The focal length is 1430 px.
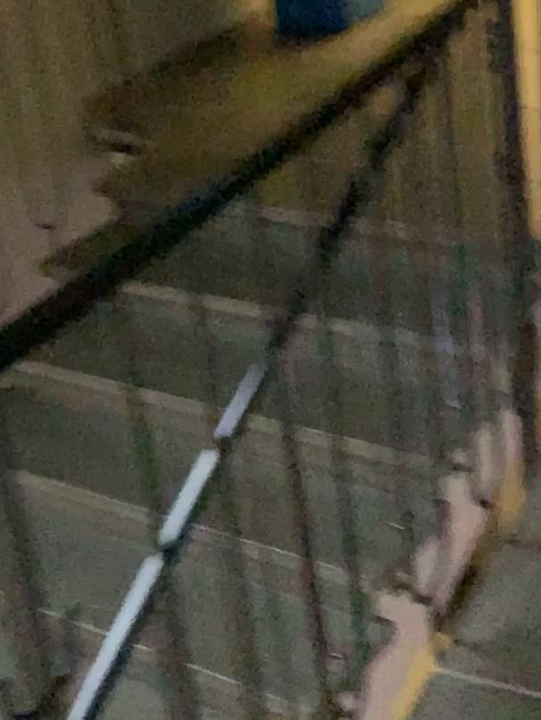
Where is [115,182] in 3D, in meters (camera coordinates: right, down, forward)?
(-0.51, -0.58, 4.65)

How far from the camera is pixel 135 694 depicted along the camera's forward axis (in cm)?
291

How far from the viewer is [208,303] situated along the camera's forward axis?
13.1 feet

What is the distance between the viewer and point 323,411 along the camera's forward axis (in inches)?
144

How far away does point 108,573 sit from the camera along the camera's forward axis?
345 cm

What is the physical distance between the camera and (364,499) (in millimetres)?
3469

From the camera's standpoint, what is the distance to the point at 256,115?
4852 millimetres

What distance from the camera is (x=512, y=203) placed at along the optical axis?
286 cm

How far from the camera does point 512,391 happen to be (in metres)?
2.71

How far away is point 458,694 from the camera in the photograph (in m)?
2.14
